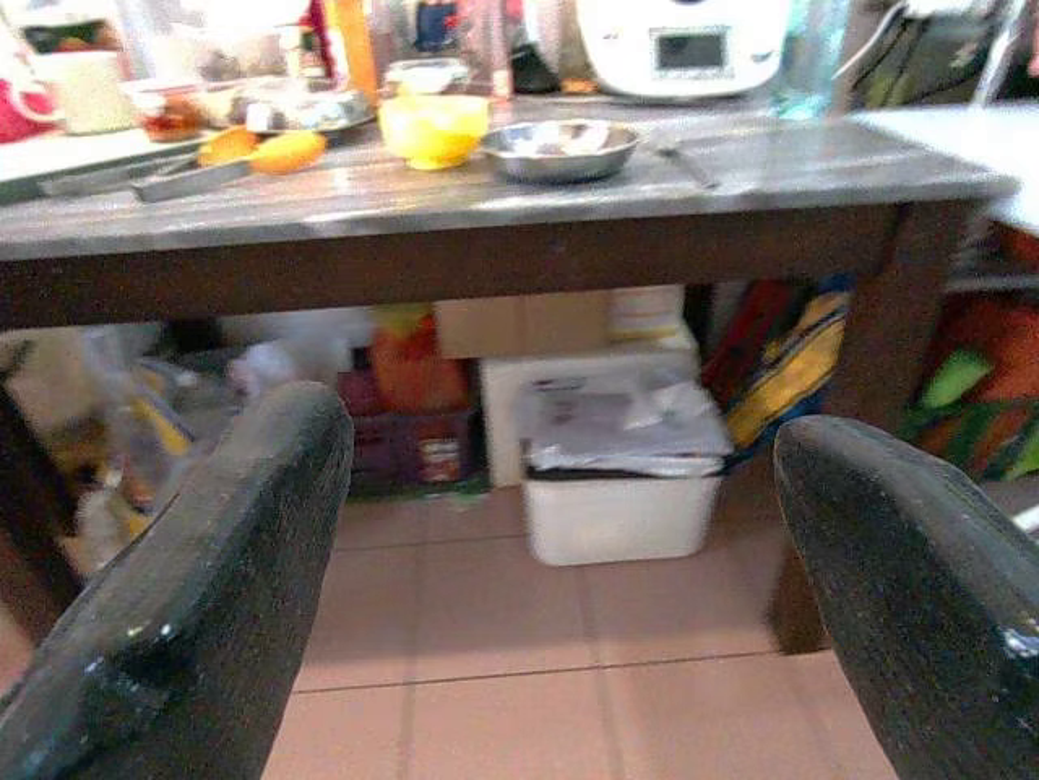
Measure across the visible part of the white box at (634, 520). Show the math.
Real size ≈ 29.5 cm
Endpoints: (528, 522), (709, 519)
Apparent size = √((709 - 528)² + (522 - 519)²) = 181 px
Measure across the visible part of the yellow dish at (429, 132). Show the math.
Real size ≈ 10.2 cm
Endpoints: (382, 132), (486, 132)
Apparent size = 486 - 382 = 104 px
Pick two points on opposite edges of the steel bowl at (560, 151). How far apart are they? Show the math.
Real size ≈ 13.0 cm
Endpoints: (484, 151), (632, 151)
Apparent size = 632 - 484 = 148 px
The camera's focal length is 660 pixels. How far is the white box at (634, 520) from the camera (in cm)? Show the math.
Depth = focal length · real size / apparent size = 660 · 29.5 / 181 = 107.6 cm
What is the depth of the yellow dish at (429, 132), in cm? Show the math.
Depth = focal length · real size / apparent size = 660 · 10.2 / 104 = 64.7 cm
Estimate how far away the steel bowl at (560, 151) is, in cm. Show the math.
Depth = focal length · real size / apparent size = 660 · 13.0 / 148 = 58.0 cm
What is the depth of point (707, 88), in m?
0.86
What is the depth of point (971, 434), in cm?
111.6
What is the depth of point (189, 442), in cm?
105.2
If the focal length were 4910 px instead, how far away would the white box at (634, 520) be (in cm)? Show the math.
Depth = focal length · real size / apparent size = 4910 · 29.5 / 181 = 800.2 cm
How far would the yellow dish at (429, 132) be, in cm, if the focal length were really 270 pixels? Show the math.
Depth = focal length · real size / apparent size = 270 · 10.2 / 104 = 26.5 cm
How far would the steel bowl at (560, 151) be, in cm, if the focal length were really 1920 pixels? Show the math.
Depth = focal length · real size / apparent size = 1920 · 13.0 / 148 = 168.6 cm
